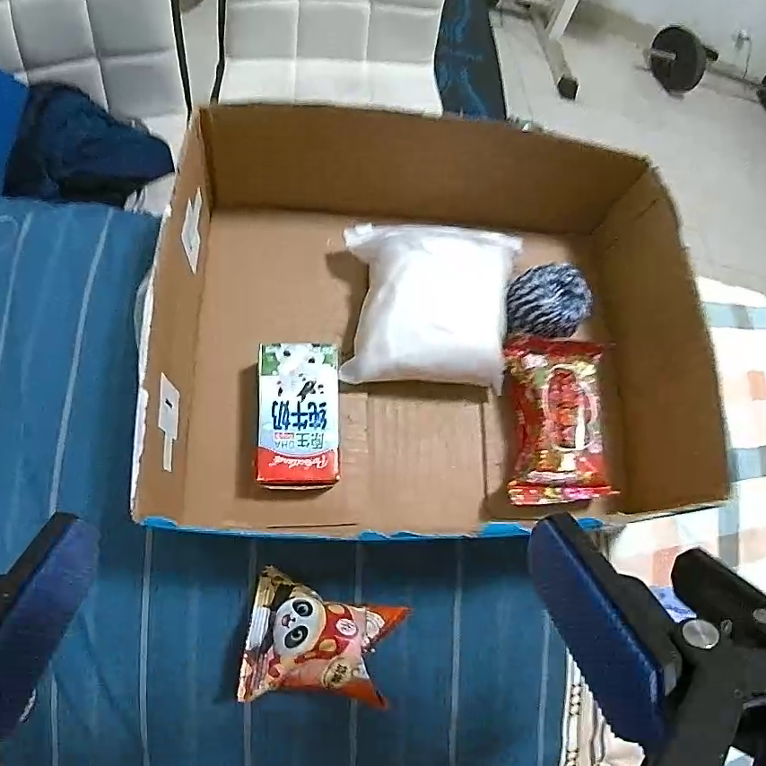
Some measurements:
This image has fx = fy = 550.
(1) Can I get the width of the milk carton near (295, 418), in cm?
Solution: 4.8 cm.
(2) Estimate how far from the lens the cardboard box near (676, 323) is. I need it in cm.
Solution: 31.5 cm.
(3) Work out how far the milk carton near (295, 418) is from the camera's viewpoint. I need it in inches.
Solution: 12.7 in.
